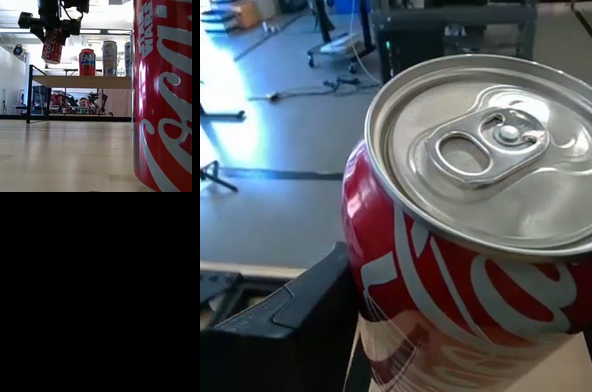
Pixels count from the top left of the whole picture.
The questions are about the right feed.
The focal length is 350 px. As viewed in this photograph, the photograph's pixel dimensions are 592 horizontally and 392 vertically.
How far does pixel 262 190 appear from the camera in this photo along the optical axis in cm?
213.2

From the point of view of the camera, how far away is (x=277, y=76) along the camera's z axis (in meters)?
3.41

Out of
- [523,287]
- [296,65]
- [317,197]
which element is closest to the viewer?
[523,287]

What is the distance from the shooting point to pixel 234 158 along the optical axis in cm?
242.6

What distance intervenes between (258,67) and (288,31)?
3.617 feet

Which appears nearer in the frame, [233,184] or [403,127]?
[403,127]

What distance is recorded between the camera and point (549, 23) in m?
3.83

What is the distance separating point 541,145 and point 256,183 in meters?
2.28

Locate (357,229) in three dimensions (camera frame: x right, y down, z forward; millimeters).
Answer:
(-8, 7, 80)

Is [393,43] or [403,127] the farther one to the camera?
[393,43]

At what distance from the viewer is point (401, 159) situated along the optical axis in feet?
0.25

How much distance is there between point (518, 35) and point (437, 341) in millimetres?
3128

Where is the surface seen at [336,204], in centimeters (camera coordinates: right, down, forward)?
(-31.7, 4.5, 194.6)

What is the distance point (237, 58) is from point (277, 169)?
2.30 meters

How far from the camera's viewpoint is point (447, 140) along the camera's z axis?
0.257 ft

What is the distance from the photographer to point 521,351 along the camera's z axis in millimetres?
74

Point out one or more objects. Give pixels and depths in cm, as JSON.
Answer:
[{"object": "red Coca-Cola can", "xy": [499, 240], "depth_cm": 6.6}]

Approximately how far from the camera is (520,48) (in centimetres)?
270.4
